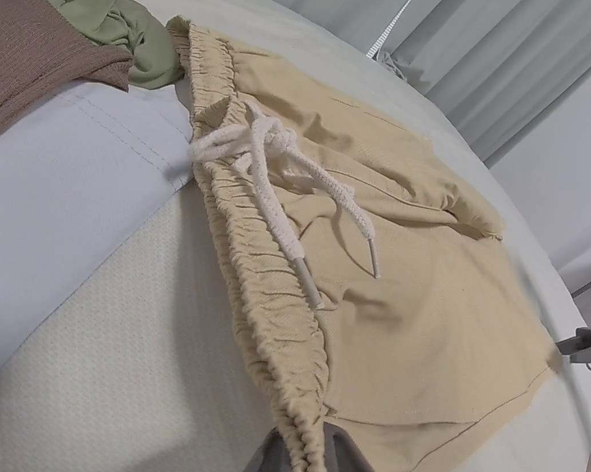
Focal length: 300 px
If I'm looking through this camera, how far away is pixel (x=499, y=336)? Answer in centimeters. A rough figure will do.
22 centimeters, roughly.
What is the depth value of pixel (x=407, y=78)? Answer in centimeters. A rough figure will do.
I'd estimate 135 centimeters.
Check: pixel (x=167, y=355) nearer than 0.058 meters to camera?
No.
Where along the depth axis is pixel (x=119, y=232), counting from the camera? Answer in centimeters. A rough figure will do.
Looks like 11 centimeters.
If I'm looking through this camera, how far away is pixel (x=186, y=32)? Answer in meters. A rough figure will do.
Pixel (x=186, y=32) sits about 0.20 meters away.
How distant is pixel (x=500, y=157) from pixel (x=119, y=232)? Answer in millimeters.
Roughly 2409 millimeters.
